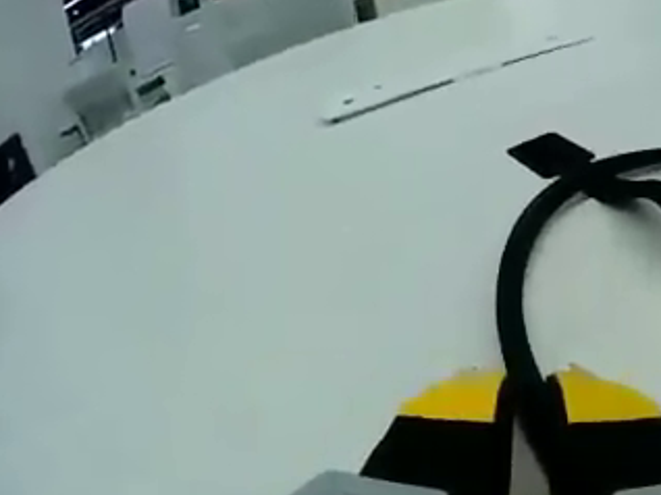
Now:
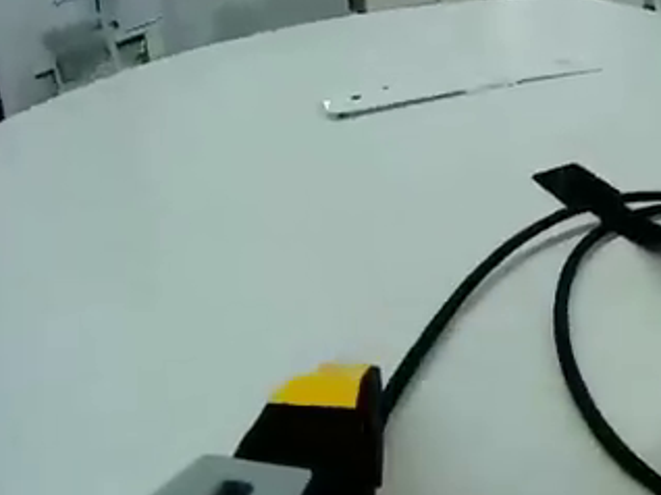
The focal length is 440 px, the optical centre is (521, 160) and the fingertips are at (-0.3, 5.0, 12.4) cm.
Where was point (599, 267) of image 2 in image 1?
[561, 231]
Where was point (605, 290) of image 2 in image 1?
[567, 255]
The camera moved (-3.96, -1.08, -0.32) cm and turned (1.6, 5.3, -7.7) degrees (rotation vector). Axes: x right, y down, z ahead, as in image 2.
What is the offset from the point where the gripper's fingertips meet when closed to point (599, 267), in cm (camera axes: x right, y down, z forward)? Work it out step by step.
Match in image 1: (561, 231)
Lens distortion: small
Without the rotation = (561, 231) rotated by (-1.6, -5.3, 7.7) degrees = (510, 245)
Parallax in x = 510 - 599 = -89 px
Pixels from centre = 510 - 521 = -11 px
Depth = (focal length * move right - pixels from centre * move ahead) / parallax = (440 * (-3.96) - (-11) * (-0.32)) / (-89) = (-1742.4 - 3.52) / (-89) = -1745.92 / (-89) = 19.6 cm
Right of the camera ≈ 3.6 cm
Down from the camera ≈ 4.9 cm
Offset = (right, down, depth) - fingertips = (3.6, 4.9, 19.6) - (-0.3, 5.0, 12.4) = (3.9, -0.1, 7.2) cm
Would the fingertips close on that exact spot? no
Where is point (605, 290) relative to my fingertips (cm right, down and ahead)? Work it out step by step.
Match in image 1: (567, 255)
Lens distortion: small
Without the rotation = (567, 255) rotated by (-1.6, -5.3, 7.7) degrees = (512, 270)
Parallax in x = 512 - 605 = -93 px
Pixels from centre = 512 - 521 = -9 px
Depth = (focal length * move right - pixels from centre * move ahead) / parallax = (440 * (-3.96) - (-9) * (-0.32)) / (-93) = (-1742.4 - 2.88) / (-93) = -1745.28 / (-93) = 18.8 cm
Right of the camera ≈ 3.8 cm
Down from the camera ≈ 5.8 cm
Offset = (right, down, depth) - fingertips = (3.8, 5.8, 18.8) - (-0.3, 5.0, 12.4) = (4.1, 0.8, 6.4) cm
Would the fingertips close on that exact spot? no
